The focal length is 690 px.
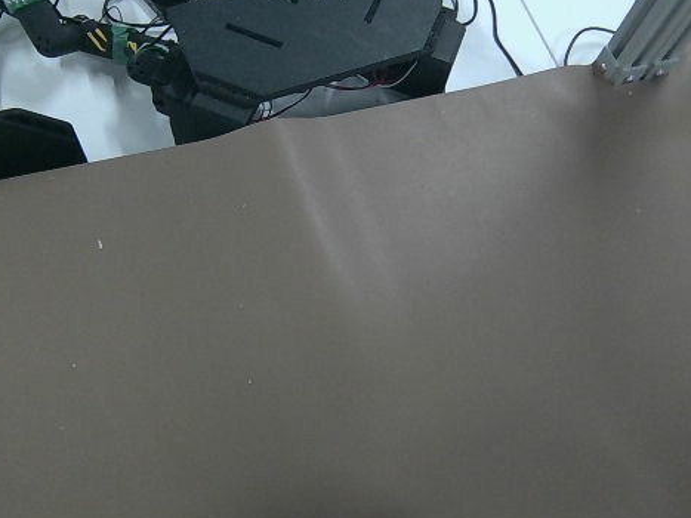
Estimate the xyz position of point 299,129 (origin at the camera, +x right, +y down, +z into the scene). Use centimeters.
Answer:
(-3.9, -11.1, 58.9)

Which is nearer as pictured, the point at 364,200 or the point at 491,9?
the point at 364,200

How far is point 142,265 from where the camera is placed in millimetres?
525

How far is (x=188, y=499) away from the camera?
0.461 meters

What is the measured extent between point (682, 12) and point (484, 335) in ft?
1.038

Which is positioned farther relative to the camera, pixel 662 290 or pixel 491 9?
pixel 491 9

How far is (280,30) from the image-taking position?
1.993 feet

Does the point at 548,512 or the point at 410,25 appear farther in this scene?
the point at 410,25

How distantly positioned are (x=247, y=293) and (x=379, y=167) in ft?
0.515

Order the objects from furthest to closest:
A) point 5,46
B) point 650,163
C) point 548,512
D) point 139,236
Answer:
point 5,46
point 650,163
point 139,236
point 548,512

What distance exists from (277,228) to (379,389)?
15.0cm

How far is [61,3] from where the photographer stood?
753 millimetres

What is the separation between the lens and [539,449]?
49.8 cm

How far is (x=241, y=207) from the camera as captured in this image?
21.80 inches

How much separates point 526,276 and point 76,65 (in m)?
0.509

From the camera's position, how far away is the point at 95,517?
1.478 feet

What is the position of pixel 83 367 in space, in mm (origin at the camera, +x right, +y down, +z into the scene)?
(-186, 77, 489)

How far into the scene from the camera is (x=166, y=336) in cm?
50.5

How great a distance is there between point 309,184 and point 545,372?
23.7 cm

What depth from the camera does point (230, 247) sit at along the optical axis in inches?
21.19

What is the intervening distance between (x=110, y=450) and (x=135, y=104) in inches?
15.02

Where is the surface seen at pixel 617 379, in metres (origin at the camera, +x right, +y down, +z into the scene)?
(0.206, 0.091, 0.526)

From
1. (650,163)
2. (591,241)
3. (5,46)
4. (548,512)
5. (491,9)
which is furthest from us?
(491,9)
